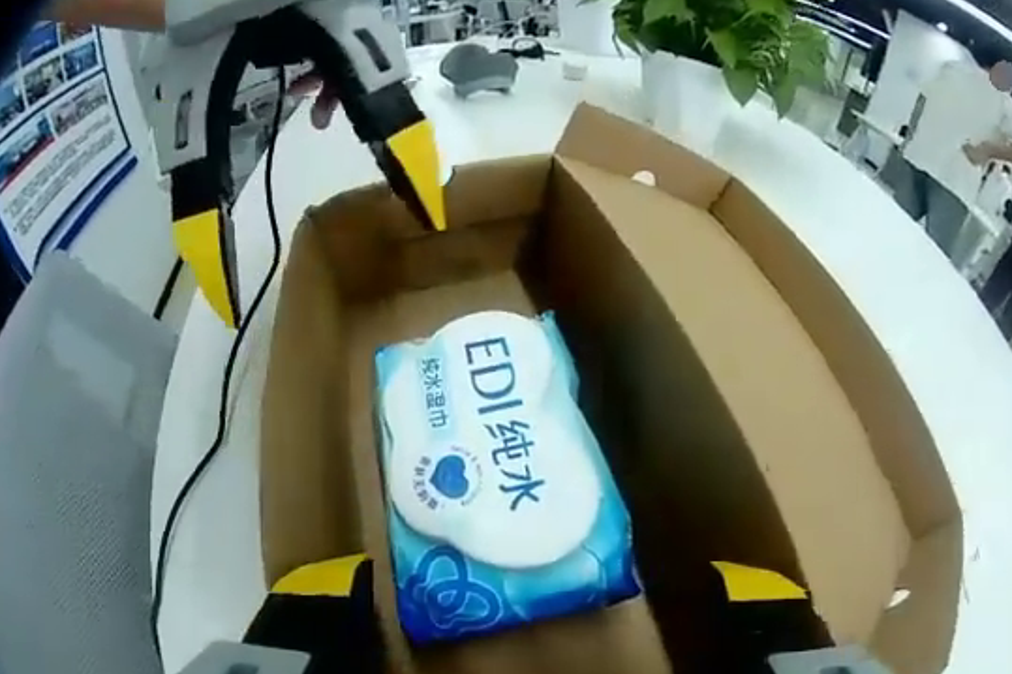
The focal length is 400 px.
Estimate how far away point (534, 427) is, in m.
0.144
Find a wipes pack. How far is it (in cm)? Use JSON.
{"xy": [506, 507], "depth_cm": 12.8}
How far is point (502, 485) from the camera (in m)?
0.132
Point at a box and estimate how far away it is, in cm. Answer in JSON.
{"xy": [761, 428], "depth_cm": 11.8}
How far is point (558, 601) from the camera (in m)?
0.123
